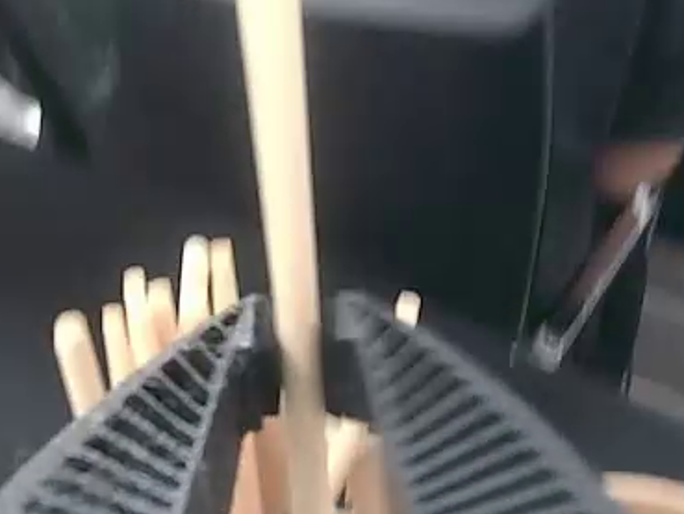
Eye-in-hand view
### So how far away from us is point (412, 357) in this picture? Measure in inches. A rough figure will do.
roughly 4 inches

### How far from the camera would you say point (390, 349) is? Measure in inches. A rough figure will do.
roughly 5 inches

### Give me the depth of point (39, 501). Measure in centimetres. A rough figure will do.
roughly 9 centimetres

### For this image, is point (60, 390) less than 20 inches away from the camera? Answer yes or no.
yes

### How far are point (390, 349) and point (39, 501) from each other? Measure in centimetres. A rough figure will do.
roughly 5 centimetres

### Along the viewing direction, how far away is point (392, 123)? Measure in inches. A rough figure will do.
roughly 15 inches

